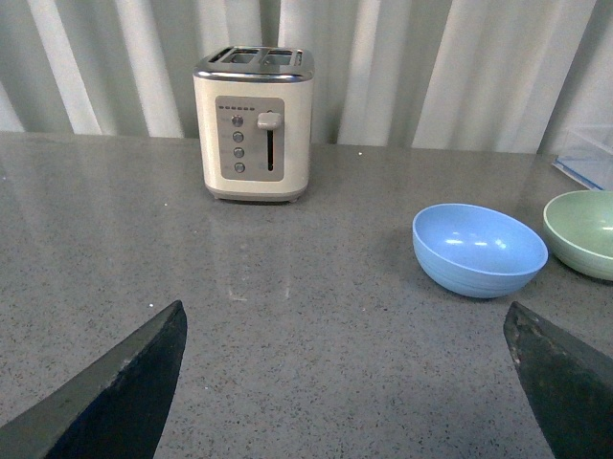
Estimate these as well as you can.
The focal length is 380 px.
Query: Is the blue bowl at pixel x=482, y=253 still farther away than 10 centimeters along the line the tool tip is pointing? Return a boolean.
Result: True
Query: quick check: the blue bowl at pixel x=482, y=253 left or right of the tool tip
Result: right
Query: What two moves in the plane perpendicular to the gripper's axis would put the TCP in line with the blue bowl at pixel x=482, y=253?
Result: 19.5 centimeters to the right; 17.0 centimeters down
